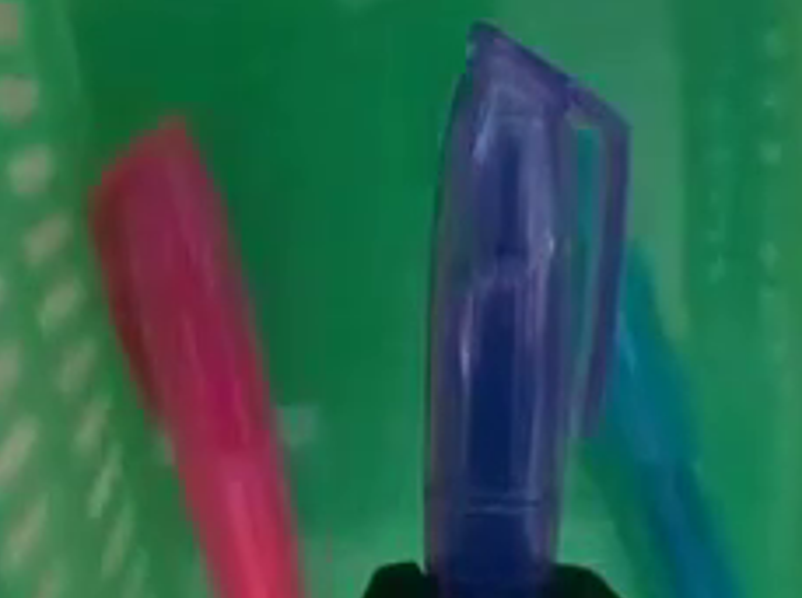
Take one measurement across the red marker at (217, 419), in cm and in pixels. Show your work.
Physical span ≈ 1.3 cm
Opposite edges: (161, 435), (266, 407)
Span in pixels = √((266 - 161)² + (435 - 407)²) = 109 px
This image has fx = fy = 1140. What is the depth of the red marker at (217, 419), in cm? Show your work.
Depth = focal length · physical span / span in pixels = 1140 · 1.3 / 109 = 13.6 cm
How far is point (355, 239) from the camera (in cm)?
14.1
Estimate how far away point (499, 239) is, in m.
0.097
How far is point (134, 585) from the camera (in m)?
0.140
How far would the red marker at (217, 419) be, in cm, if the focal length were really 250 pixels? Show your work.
Depth = focal length · physical span / span in pixels = 250 · 1.3 / 109 = 3.0 cm
